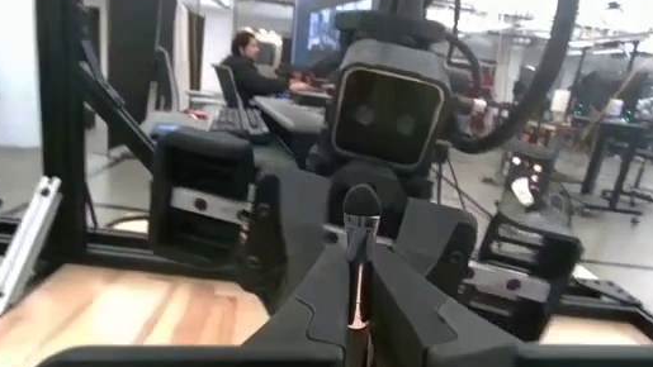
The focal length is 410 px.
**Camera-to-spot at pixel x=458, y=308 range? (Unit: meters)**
The camera is 0.07 metres from the spot at pixel x=458, y=308.

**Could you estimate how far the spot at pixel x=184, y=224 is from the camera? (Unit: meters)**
0.19 metres, roughly.

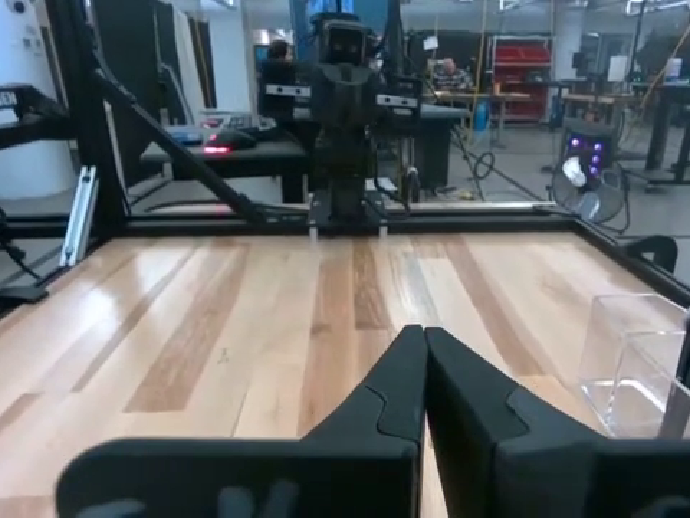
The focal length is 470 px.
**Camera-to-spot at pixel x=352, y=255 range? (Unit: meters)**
The camera is 0.65 metres from the spot at pixel x=352, y=255.

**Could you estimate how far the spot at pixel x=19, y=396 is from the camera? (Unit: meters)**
0.38 metres, roughly.

